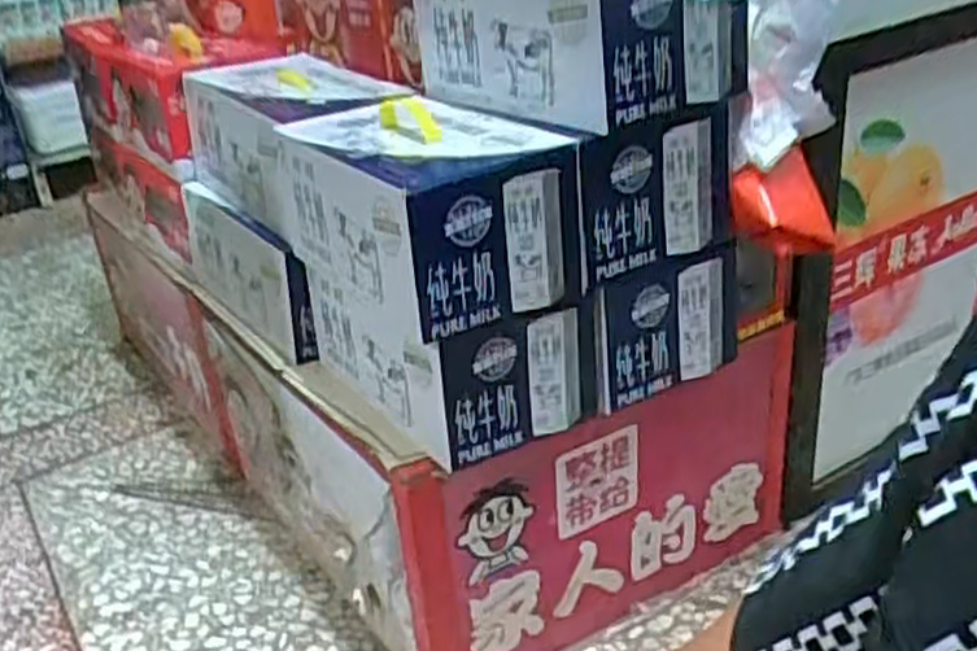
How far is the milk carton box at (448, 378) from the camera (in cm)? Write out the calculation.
Edge pixels: (321, 361), (583, 400)
Real size ~ 27.7 cm
Size in the image = sqrt((583 - 321)**2 + (400 - 361)**2) = 265 px
Focal length ~ 1020 px
Distance = focal length * real size / size in the image = 1020 * 27.7 / 265 = 106.6 cm
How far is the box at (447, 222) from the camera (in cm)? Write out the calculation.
Edge pixels: (283, 220), (579, 220)
Real size ~ 29.2 cm
Size in the image = 579 - 283 = 296 px
Distance = focal length * real size / size in the image = 1020 * 29.2 / 296 = 100.6 cm
